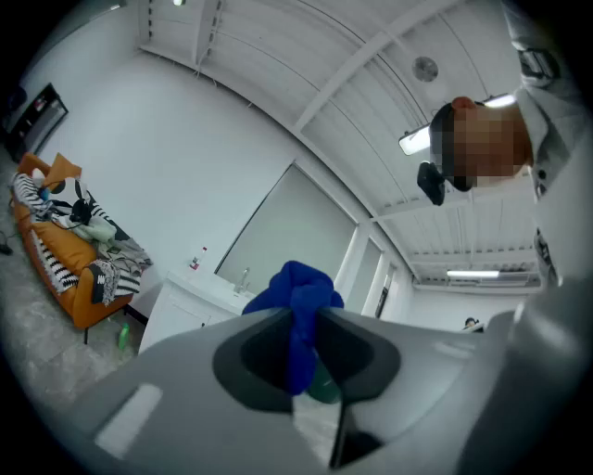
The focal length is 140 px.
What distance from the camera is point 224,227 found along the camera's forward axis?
1.241 meters

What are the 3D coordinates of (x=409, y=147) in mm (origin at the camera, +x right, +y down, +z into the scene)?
(1032, -837, 976)

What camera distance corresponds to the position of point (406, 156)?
1.325m

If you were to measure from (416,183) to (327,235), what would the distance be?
4.920ft

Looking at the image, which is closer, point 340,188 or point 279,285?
point 279,285

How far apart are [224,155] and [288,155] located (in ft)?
2.592

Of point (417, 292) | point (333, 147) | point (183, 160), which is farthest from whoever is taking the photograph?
point (417, 292)

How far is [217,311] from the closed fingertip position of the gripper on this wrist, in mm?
922

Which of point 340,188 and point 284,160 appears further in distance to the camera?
point 340,188

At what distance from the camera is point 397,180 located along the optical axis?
1.663 metres

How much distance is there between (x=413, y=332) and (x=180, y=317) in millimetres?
1067

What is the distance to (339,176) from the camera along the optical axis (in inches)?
75.65

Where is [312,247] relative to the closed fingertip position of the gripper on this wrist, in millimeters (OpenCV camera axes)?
(182, 89, 1817)

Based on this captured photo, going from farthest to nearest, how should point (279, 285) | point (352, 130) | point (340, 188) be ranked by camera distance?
point (340, 188) > point (352, 130) > point (279, 285)

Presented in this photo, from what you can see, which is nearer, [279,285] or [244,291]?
[279,285]

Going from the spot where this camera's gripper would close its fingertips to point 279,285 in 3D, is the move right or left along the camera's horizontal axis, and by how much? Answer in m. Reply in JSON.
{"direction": "left", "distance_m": 0.025}

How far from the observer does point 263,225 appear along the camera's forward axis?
1607mm

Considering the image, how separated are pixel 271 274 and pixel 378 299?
2.168 metres

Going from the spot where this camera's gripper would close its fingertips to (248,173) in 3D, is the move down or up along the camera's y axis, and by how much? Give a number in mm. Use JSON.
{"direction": "up", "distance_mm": 753}

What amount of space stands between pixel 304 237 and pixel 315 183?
861 mm

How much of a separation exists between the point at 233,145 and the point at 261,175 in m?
0.496

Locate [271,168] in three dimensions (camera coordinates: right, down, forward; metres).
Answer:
(-0.330, -0.809, 1.532)

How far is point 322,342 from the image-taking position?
88mm

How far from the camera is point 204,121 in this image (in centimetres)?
115.7

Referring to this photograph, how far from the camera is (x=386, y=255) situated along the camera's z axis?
2779 mm

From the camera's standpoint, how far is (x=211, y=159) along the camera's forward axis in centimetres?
120.9

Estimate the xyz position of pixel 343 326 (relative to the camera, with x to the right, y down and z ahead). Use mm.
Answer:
(26, 52, 72)
